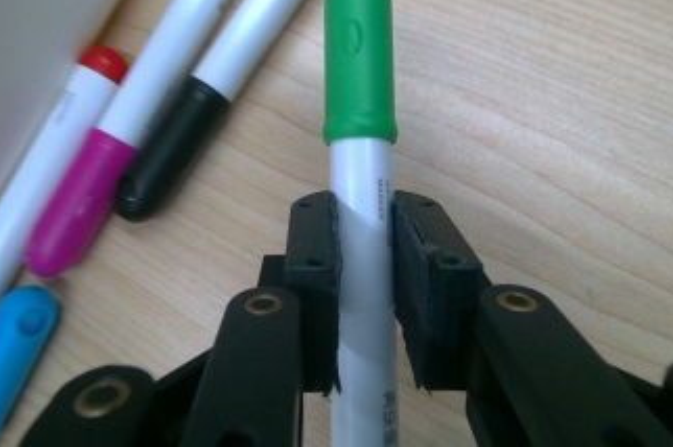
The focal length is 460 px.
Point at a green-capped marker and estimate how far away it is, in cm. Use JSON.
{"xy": [358, 61], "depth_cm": 9.4}
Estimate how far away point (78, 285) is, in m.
0.14
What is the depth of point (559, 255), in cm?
13.3
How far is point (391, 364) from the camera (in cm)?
9.1
